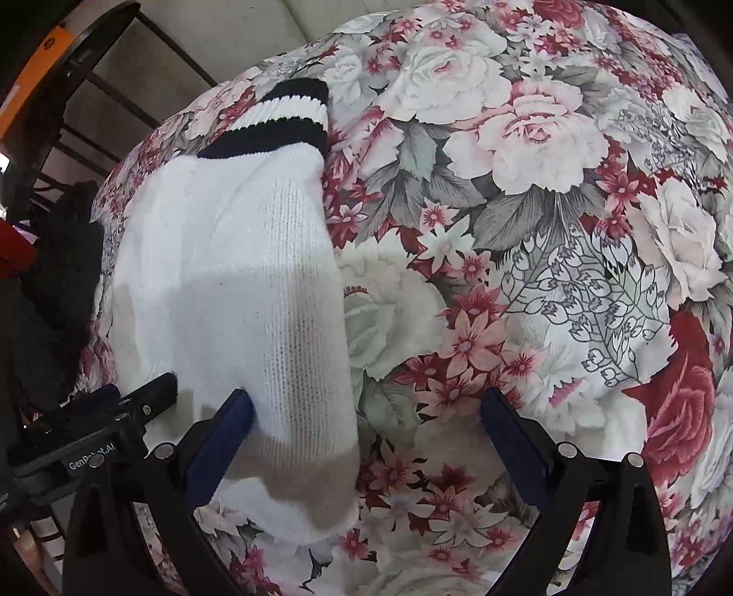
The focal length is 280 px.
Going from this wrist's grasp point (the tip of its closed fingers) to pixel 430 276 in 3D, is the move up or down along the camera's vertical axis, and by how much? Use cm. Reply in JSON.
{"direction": "up", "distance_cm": 5.2}

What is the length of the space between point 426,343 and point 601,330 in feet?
0.253

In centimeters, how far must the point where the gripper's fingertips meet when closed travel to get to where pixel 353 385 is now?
0.8

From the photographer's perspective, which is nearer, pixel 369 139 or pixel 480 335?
pixel 480 335

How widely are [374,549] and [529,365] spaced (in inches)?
4.52

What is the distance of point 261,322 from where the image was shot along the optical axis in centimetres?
10.4

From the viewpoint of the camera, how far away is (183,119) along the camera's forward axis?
0.228m

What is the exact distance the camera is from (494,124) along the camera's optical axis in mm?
113

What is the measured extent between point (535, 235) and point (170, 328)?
0.189m

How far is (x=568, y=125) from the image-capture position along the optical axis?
97mm

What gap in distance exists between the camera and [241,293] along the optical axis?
10.8 centimetres

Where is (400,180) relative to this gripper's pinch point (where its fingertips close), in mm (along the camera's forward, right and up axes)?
(1, 15, 102)

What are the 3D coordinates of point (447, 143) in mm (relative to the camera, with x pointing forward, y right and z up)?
(122, 41, 86)

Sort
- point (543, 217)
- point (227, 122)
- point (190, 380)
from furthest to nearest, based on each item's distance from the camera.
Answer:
point (227, 122) > point (190, 380) > point (543, 217)

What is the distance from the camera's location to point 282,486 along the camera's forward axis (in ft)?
0.333

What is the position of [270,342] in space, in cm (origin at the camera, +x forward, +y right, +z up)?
(10.2, -3.6, -1.2)

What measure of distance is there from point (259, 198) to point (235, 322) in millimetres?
54

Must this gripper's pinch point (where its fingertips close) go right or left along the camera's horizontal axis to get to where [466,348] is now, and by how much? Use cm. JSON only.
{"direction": "right", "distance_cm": 4.1}

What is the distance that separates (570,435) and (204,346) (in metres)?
0.165

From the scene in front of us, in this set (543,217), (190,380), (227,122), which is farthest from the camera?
(227,122)

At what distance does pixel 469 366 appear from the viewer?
0.111m

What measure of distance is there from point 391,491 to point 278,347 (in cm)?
8.6

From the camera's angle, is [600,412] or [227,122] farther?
[227,122]

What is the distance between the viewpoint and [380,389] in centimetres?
12.8

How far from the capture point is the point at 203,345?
0.394ft

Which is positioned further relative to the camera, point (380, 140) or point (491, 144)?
point (380, 140)

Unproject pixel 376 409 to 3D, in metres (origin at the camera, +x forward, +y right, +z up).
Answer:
(0.127, 0.005, -0.046)
